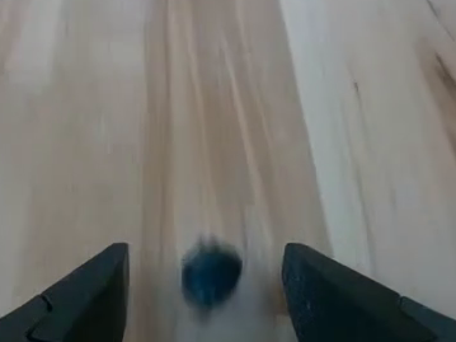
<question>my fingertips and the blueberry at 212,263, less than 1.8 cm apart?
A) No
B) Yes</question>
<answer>B) Yes</answer>
